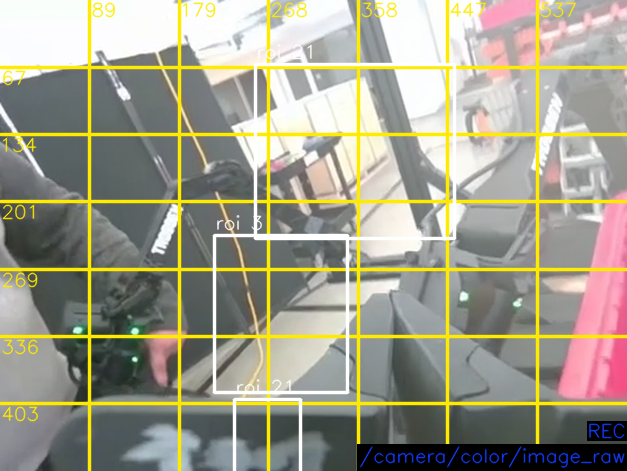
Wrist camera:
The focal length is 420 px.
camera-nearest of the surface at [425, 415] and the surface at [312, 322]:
surface at [425, 415]
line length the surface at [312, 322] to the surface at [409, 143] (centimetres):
216
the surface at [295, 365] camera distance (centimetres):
240
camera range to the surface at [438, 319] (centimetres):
8
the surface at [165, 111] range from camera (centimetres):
257
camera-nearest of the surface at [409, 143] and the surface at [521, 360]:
surface at [521, 360]
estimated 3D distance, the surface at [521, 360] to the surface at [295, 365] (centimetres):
199
